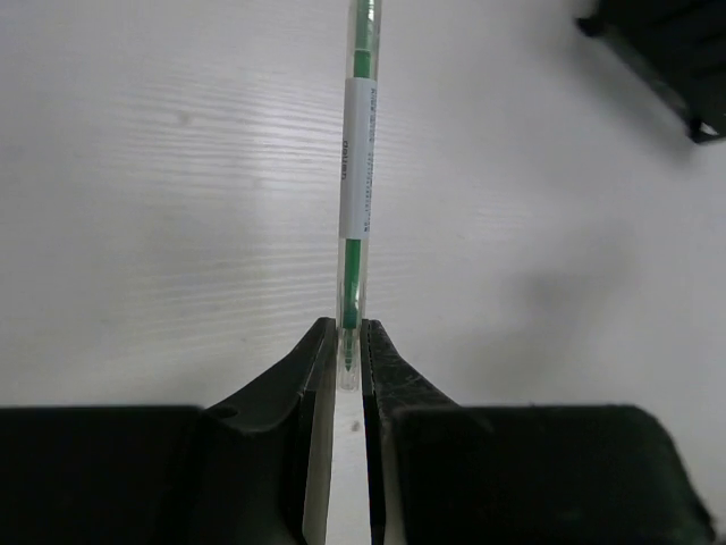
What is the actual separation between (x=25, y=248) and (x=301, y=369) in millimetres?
139

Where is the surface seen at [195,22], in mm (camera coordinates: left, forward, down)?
(76, 195, -114)

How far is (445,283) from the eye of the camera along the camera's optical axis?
0.265 meters

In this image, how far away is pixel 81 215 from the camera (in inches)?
6.93

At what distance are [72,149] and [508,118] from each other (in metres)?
0.244

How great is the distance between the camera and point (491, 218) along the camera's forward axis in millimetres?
282

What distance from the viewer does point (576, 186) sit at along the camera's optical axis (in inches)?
12.66

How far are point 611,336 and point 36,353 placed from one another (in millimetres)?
367

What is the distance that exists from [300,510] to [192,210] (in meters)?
0.160

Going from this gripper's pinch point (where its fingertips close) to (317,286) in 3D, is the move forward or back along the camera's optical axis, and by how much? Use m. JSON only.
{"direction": "forward", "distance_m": 0.076}

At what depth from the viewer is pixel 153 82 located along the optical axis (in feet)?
0.615

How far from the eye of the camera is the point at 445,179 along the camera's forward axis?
0.263 m

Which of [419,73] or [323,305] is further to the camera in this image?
[419,73]

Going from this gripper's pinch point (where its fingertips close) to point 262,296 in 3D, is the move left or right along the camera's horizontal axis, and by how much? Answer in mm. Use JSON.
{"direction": "left", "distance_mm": 44}

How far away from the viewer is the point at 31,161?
6.61 inches

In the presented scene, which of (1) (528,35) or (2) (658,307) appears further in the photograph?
(2) (658,307)

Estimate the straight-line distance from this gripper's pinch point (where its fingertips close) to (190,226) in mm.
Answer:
95

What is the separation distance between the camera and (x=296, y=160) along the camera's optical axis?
0.719ft

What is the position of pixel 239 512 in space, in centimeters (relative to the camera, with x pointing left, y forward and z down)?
(1.3, 4.7, 2.5)

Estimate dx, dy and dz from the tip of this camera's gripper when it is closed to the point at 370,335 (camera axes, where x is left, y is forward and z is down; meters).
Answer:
(-0.007, -0.026, -0.001)

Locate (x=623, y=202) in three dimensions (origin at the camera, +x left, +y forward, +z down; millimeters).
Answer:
(-204, 350, -61)

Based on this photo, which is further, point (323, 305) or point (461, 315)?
point (461, 315)

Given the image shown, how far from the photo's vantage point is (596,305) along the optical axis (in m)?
0.336

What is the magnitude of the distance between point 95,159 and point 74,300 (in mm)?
57

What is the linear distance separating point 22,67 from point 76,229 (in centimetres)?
6.3

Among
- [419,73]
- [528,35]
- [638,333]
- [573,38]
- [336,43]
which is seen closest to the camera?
[336,43]

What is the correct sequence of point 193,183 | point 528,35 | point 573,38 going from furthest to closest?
point 573,38 > point 528,35 > point 193,183
